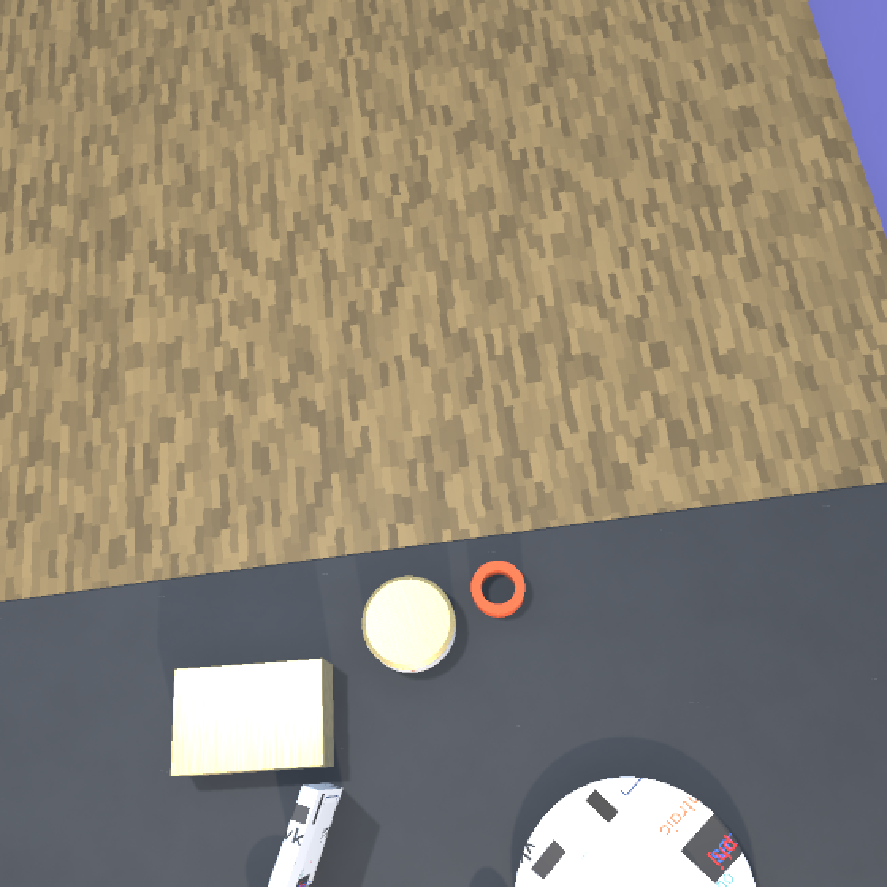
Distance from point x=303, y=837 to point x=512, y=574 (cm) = 29.1
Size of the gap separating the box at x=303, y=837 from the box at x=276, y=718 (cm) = 1.4
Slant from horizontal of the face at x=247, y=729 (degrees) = 0
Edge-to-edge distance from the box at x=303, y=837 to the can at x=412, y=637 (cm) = 11.2
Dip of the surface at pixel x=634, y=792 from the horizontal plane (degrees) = 22
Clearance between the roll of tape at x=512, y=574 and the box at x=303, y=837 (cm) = 20.1
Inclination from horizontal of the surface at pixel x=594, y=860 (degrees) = 0
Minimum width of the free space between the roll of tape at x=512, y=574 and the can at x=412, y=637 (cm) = 2.1
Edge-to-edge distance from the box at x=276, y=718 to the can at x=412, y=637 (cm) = 3.9
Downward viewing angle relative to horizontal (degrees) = 70
